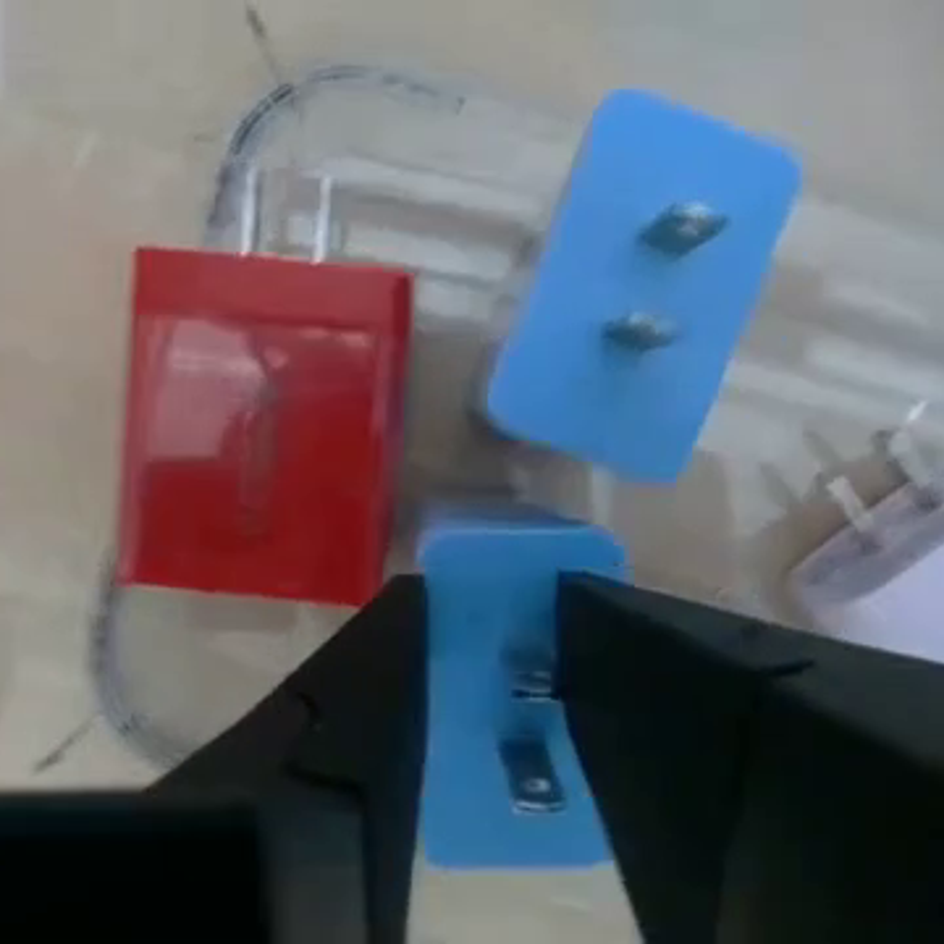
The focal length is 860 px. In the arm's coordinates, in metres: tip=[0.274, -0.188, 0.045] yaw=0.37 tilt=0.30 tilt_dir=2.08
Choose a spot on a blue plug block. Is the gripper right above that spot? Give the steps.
Blue plug block: pixel (499, 688)
Spot straight below the gripper: (504, 613)
Offset right in the image ~ 0.000 m
Offset up in the image ~ -0.009 m
Image right, in the arm's axes = (cos(yaw), sin(yaw)) = (cos(0.37), sin(0.37)) = (0.932, 0.362)
Image up, in the arm's axes = (-sin(yaw), cos(yaw)) = (-0.362, 0.932)
Move = offset right * image right + offset up * image up = 0.000 * (0.932, 0.362) + (-0.009) * (-0.362, 0.932) = (0.003, -0.008) m
New position = tip + move = (0.274, -0.188) + (0.003, -0.008) = (0.277, -0.196) m
Length of the move = sqrt(0.003**2 + (-0.008)**2) = 0.009 m
Lined up (within 0.02 m)? 0.009 < 0.02, so yes
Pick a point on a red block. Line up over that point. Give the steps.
Red block: pixel (263, 418)
Spot straight below the gripper: (504, 613)
Offset right in the image ~ -0.036 m
Offset up in the image ~ 0.025 m
Image right, in the arm's axes = (cos(yaw), sin(yaw)) = (cos(0.37), sin(0.37)) = (0.932, 0.362)
Image up, in the arm's axes = (-sin(yaw), cos(yaw)) = (-0.362, 0.932)
Move = offset right * image right + offset up * image up = -0.036 * (0.932, 0.362) + 0.025 * (-0.362, 0.932) = (-0.043, 0.010) m
New position = tip + move = (0.274, -0.188) + (-0.043, 0.010) = (0.231, -0.178) m
Length of the move = sqrt((-0.043)**2 + 0.010**2) = 0.044 m
Lined up before the move (within 0.02 m)? 0.044 >= 0.02, so no
